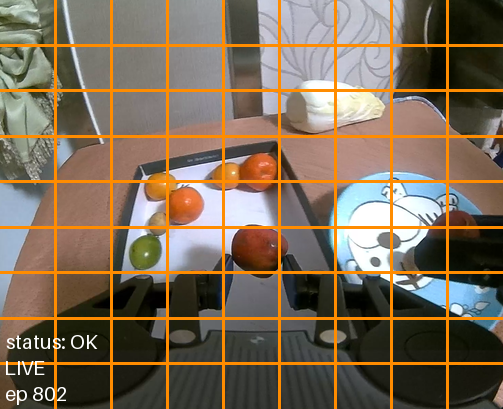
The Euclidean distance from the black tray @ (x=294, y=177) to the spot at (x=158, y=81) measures 12.8 inches.
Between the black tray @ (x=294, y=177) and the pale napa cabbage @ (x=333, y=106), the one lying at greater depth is the pale napa cabbage.
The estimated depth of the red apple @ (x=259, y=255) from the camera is 5.7 inches.
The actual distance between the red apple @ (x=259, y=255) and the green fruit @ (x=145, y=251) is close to 4.8 inches.
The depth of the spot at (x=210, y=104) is 18.1 inches.
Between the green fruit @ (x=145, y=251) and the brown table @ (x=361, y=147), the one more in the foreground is the green fruit.
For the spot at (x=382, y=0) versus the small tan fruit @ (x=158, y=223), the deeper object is the spot at (x=382, y=0).
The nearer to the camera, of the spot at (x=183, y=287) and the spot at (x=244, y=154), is the spot at (x=183, y=287).
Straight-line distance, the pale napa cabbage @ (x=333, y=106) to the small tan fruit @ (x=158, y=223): 11.6 inches.
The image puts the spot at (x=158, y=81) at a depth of 15.8 inches.
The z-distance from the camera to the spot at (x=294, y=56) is 19.1 inches.
